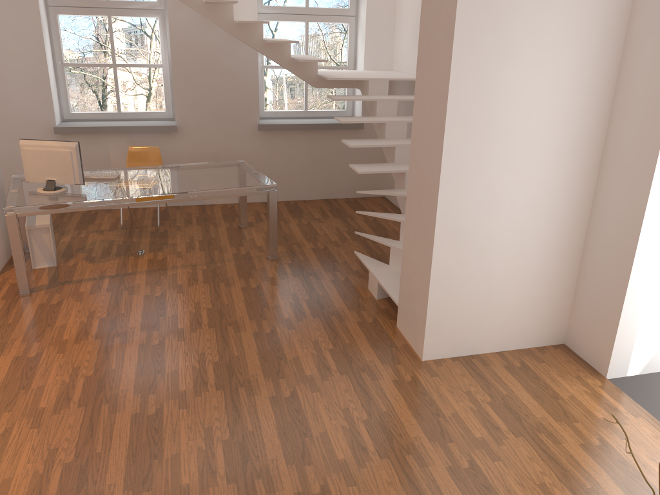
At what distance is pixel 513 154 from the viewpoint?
3.53m

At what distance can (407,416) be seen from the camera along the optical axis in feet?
11.0

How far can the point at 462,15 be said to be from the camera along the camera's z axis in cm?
314

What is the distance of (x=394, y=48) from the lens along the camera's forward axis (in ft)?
23.1

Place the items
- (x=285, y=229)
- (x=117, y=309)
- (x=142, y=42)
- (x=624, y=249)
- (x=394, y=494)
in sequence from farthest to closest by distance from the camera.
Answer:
1. (x=142, y=42)
2. (x=285, y=229)
3. (x=117, y=309)
4. (x=624, y=249)
5. (x=394, y=494)

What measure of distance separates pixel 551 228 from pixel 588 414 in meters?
1.19

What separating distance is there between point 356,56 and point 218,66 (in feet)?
5.92

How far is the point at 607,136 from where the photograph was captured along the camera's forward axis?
11.9 feet

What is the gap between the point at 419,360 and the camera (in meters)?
3.92

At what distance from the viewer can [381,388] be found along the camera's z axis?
3.60 metres

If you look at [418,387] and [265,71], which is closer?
[418,387]

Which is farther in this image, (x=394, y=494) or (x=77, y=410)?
(x=77, y=410)

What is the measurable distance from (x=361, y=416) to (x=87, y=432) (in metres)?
1.53

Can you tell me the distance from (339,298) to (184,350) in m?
1.40

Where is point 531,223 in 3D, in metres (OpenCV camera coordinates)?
(1.32, -0.16, 3.74)

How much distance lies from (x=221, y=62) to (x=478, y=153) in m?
4.15

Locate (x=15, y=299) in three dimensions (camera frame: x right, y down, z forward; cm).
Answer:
(-254, 42, 462)

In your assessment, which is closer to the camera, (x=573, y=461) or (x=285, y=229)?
(x=573, y=461)

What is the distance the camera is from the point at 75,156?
481 cm

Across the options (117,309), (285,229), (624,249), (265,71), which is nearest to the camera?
(624,249)

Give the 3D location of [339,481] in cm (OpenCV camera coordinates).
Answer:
(5, 117, 286)

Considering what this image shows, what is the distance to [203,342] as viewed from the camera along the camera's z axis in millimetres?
4074

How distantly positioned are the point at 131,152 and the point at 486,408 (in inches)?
186
